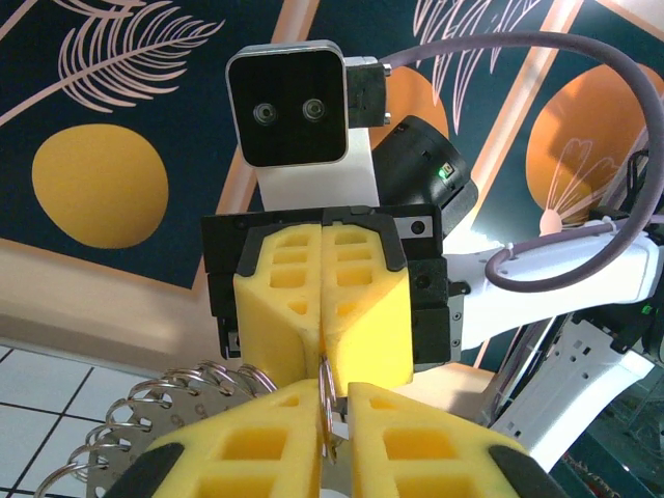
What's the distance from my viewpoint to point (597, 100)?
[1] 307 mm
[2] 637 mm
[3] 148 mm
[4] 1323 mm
[2]
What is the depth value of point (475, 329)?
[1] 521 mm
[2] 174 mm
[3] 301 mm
[3]
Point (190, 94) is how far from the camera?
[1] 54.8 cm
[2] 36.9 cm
[1]
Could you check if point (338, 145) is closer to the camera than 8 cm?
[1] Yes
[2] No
[2]
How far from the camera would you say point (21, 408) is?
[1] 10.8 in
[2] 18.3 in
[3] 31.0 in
[2]
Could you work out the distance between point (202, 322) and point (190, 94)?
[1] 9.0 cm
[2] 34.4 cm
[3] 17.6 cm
[2]
